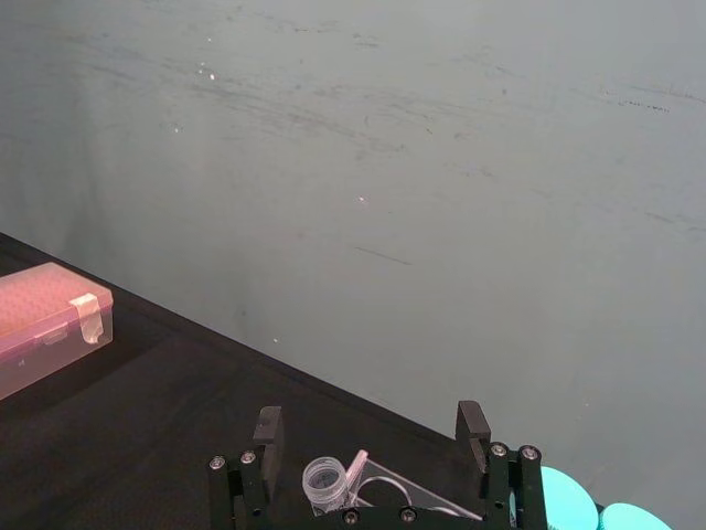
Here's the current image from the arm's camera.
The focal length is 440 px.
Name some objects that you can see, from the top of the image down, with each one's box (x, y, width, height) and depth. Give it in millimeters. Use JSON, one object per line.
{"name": "pink plastic box", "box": [0, 263, 113, 137], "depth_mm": 341}
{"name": "turquoise round lid", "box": [542, 466, 57, 64], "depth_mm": 182}

